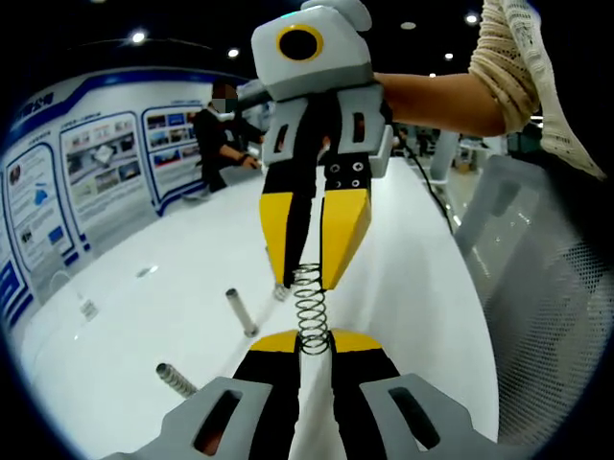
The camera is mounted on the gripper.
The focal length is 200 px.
The depth of the spot at x=266, y=193 is 10.8 cm.
The z-distance from the camera to the spot at x=312, y=227 is 41.2 cm.
As the crow flies, the spot at x=263, y=113 to the spot at x=195, y=238 is 250.9 cm.
The spot at x=195, y=238 is at a depth of 47.8 cm.
In this image, the depth of the spot at x=255, y=93 is roughly 212.7 cm.
